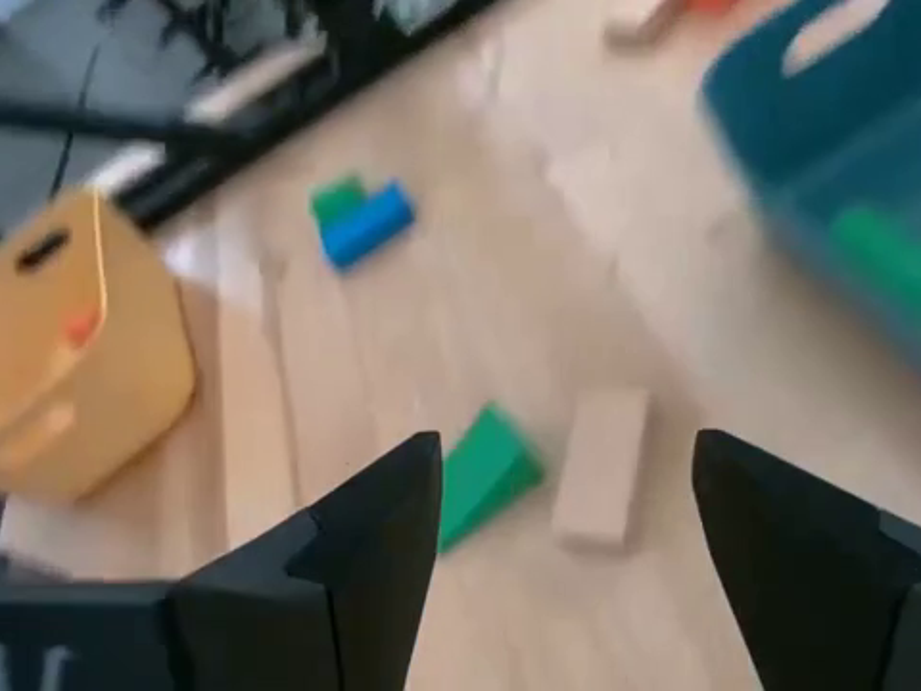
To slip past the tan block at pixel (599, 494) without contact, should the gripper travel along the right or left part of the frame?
left
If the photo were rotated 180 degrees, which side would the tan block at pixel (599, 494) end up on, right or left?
left
